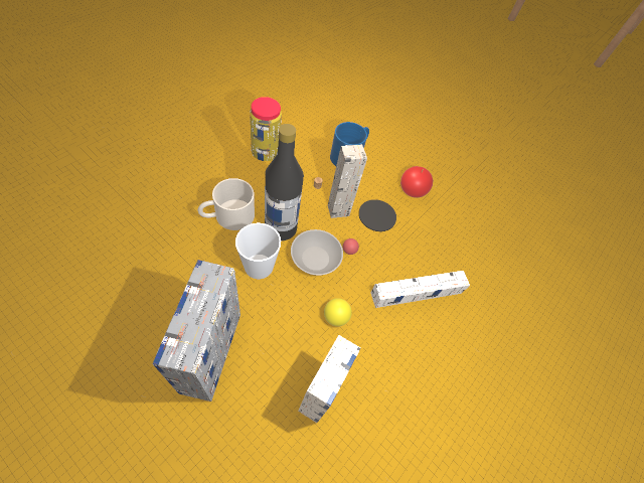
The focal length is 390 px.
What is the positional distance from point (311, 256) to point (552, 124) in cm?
95.4

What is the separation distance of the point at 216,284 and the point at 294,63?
3.027 ft

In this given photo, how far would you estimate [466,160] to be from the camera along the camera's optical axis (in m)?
1.13

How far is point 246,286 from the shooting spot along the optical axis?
84.1cm

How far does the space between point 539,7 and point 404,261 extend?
1.51m

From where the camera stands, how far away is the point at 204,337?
569mm

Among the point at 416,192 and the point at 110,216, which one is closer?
the point at 110,216

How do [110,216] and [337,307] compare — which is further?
[110,216]

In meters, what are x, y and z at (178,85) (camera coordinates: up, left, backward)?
(0.457, 0.419, -1.152)

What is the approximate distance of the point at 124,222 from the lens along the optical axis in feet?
2.91

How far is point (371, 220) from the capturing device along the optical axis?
0.97 m

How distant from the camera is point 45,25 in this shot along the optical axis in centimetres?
122.0

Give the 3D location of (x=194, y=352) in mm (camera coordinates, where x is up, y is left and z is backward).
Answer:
(-157, 180, -556)

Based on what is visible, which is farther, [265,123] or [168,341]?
[265,123]

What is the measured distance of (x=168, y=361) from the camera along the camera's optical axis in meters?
0.55

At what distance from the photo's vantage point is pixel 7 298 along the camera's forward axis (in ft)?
2.51

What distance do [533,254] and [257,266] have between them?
68.8 cm

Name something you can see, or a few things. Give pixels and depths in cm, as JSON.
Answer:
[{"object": "ball", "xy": [337, 312], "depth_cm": 77.7}, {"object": "jar", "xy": [265, 128], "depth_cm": 93.5}, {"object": "coaster", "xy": [377, 215], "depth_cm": 98.1}, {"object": "bottle", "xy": [284, 186], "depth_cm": 75.3}]
